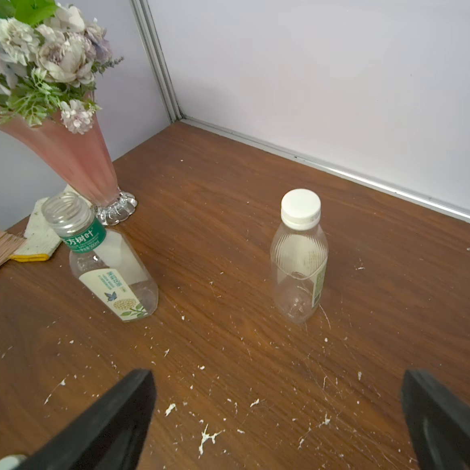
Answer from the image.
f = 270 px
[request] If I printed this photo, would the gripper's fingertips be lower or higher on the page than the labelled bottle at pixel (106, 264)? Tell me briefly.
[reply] The gripper's fingertips are lower in the photo.
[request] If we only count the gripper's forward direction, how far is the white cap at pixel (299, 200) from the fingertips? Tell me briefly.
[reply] 20.4 centimetres from the fingertips.
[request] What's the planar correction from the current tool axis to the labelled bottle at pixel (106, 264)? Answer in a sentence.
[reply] Move the gripper 19.9 centimetres to the left and 9.5 centimetres down.
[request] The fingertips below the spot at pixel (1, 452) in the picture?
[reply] No.
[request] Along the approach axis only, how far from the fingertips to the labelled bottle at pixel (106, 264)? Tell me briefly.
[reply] 21.4 centimetres in the pointing direction.
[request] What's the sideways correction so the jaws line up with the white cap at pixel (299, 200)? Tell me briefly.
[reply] That's 3.3 centimetres to the right.
